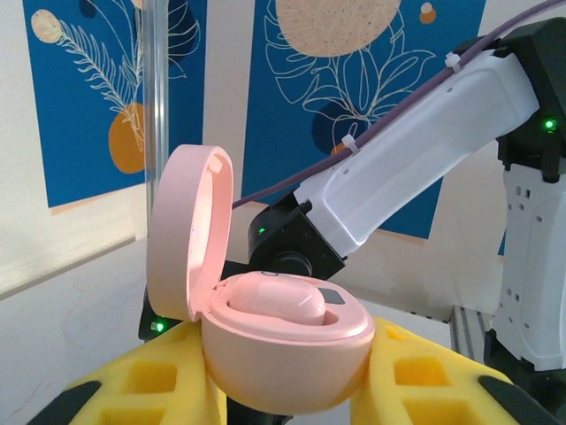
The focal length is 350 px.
I need to know which of pixel (539, 244) and pixel (126, 215) is farther from the camera. Answer: pixel (126, 215)
what is the distance from camera to pixel (178, 45) minus the distance to pixel (424, 55)
Give it in mm. Answer: 167 mm
what is distance between pixel (267, 18) and pixel (539, 244)
Give it in mm. Answer: 629 mm
Length of the straight line joining pixel (271, 104) and pixel (125, 192) (mm)? Answer: 397 mm
Give me the depth of pixel (267, 18). Give it in mm. Answer: 694 mm
distance from camera to pixel (125, 192) (mm)? Answer: 811 mm
